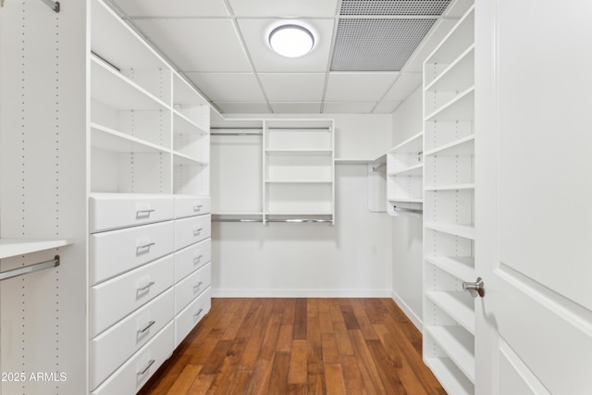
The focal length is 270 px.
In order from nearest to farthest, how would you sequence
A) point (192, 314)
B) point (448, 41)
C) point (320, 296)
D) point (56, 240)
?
point (56, 240), point (448, 41), point (192, 314), point (320, 296)

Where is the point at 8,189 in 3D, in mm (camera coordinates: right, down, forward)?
(-1181, -34, 1116)

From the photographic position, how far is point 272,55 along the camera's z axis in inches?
77.4

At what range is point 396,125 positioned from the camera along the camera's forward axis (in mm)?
3080

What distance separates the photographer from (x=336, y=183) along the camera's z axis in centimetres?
322

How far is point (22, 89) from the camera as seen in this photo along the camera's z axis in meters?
1.12

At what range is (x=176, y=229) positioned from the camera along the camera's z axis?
1850 mm

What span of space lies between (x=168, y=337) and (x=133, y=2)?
1976 mm

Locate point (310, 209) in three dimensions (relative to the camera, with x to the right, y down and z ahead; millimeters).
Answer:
(167, 140, 3154)

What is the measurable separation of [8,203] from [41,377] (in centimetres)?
73

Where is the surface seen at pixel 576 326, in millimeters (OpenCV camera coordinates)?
(444, 203, 429)

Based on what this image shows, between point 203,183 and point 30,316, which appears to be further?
point 203,183

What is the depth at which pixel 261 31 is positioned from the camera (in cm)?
171

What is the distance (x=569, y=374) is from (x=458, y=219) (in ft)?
4.64

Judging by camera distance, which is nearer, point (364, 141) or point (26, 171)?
point (26, 171)

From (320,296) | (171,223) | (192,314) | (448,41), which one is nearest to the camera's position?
(448,41)

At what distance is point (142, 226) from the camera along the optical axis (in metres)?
1.47

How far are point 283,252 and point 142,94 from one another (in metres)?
2.17

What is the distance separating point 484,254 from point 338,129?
8.64ft

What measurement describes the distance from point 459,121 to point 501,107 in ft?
3.93

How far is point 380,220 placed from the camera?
126 inches

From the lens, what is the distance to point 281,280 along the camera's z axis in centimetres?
320

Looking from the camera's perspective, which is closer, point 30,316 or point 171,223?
point 30,316
